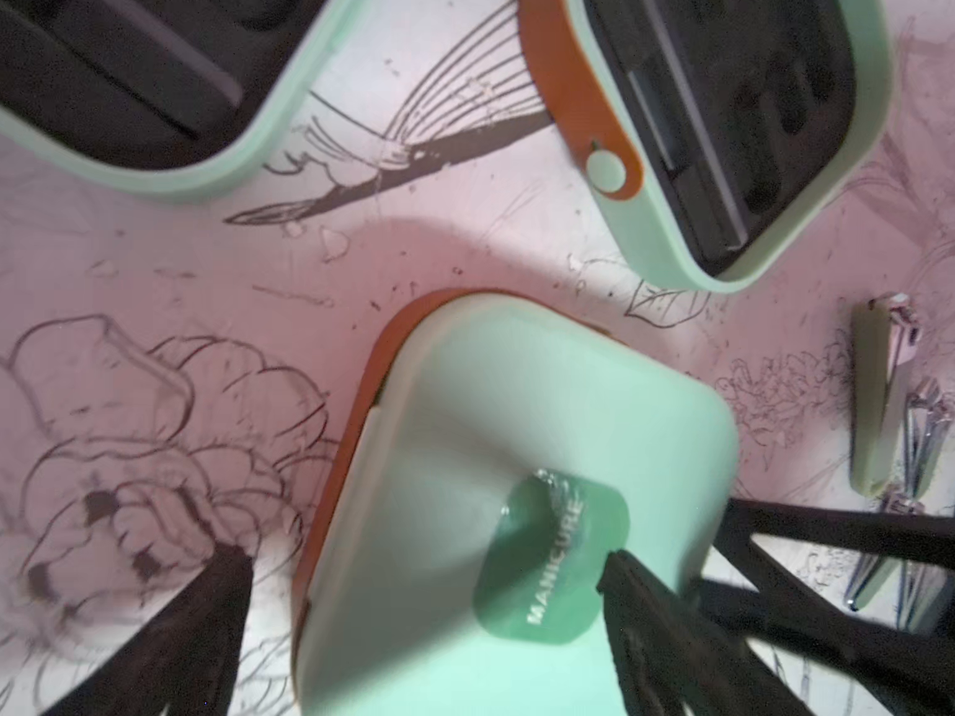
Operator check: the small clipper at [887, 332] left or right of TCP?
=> right
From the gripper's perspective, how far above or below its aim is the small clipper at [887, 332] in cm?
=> 1.5 cm up
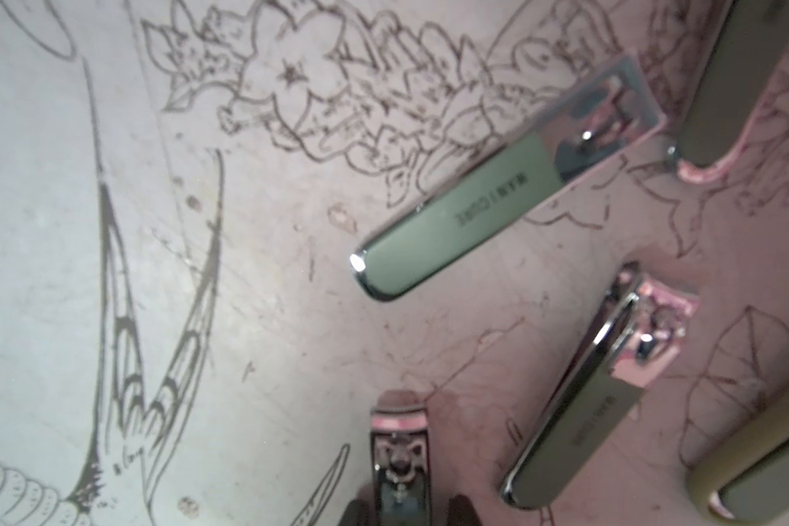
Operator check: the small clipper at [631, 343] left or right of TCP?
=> right
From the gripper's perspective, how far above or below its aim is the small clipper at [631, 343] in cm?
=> 4.9 cm up
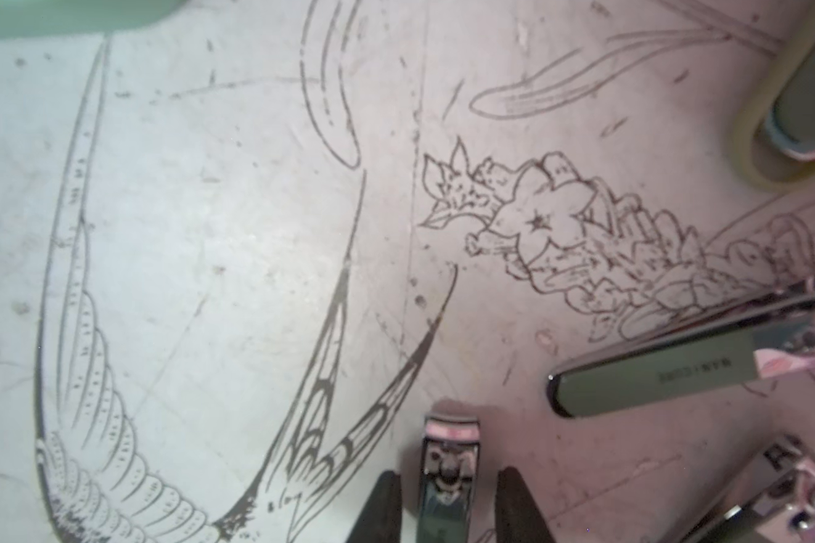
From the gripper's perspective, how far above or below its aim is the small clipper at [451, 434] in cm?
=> 1.5 cm up
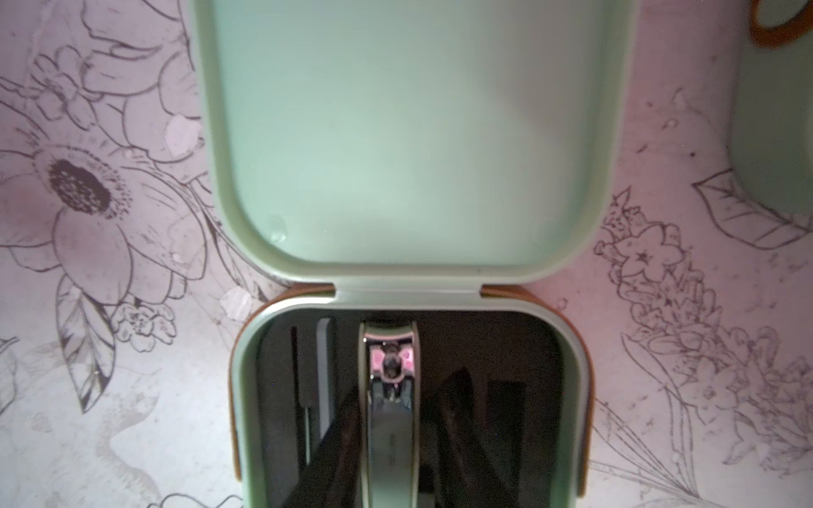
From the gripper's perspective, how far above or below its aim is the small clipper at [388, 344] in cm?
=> 2.6 cm up
